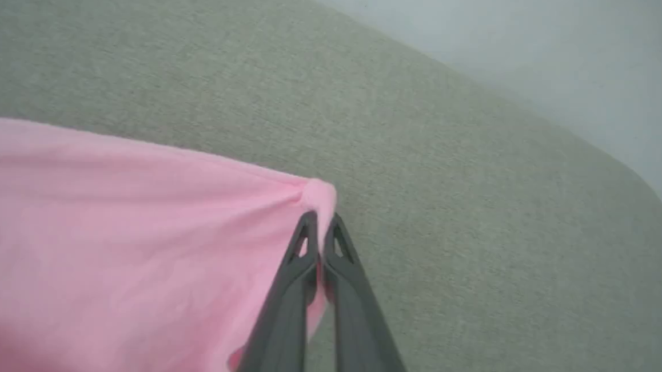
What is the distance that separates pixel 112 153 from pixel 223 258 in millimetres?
82

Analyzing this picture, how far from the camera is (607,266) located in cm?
25.4

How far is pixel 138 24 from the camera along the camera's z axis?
0.186 metres

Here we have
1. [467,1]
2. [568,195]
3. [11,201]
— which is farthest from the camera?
[467,1]

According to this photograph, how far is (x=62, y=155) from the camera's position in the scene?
0.137 m

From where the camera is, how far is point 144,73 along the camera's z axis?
175 millimetres

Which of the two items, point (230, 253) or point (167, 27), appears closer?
point (230, 253)

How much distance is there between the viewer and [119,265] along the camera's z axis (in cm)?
13.2

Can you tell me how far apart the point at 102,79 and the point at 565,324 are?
369mm

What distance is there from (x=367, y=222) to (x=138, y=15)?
8.51 inches

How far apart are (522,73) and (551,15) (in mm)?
83

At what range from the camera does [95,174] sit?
141mm

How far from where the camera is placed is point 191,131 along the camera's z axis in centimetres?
17.1

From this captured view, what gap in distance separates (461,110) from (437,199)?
0.095 m

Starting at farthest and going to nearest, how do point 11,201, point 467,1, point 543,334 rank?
point 467,1
point 543,334
point 11,201

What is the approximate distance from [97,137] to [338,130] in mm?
145

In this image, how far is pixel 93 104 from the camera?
158 millimetres

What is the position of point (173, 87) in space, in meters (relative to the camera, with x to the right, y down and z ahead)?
(-0.102, -0.064, 0.177)

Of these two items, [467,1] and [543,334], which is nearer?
[543,334]

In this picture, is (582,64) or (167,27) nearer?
(167,27)

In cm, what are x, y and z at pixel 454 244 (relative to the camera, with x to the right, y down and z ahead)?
(8.7, 4.2, 20.3)

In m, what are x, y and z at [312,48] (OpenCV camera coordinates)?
(-0.015, -0.112, 0.227)

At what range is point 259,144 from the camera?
182 millimetres
